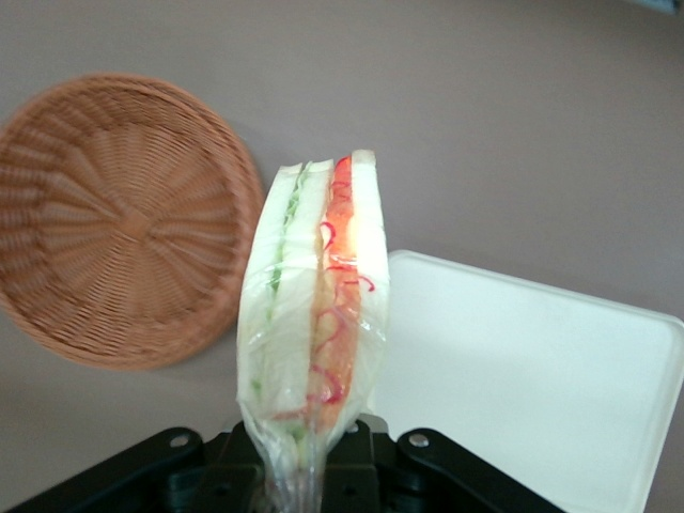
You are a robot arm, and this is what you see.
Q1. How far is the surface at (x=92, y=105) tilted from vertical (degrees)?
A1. 34

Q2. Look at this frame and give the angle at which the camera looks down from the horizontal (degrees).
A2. 87

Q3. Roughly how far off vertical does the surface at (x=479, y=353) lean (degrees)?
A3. 90

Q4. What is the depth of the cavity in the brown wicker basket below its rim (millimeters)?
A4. 43

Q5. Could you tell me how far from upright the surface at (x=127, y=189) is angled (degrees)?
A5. 86

